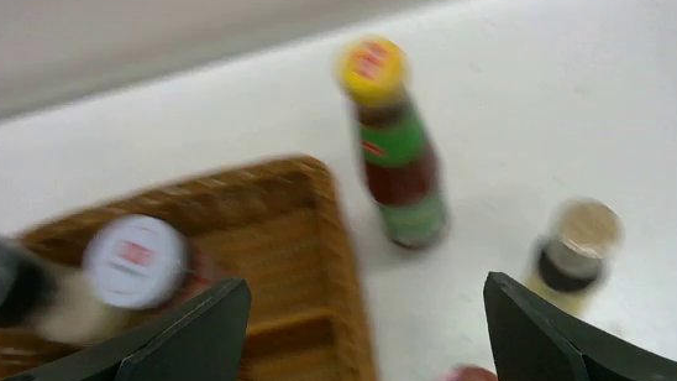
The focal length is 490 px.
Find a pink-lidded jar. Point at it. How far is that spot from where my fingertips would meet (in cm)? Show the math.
Where the fingertips would meet: pixel (365, 286), depth ≈ 14.9 cm
Pink-lidded jar: pixel (141, 265), depth ≈ 30.8 cm
Ahead = object depth − fingertip depth = 30.8 − 14.9 = 15.9 cm
Right of the fingertips ≈ -14.8 cm
Down from the fingertips ≈ 0.8 cm
Total distance = √(ahead² + right² + down²) = √(15.9² + (-14.8)² + 0.8²) = 21.7 cm
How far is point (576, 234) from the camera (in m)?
0.217
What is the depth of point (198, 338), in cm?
10.9
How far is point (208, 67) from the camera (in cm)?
51.2
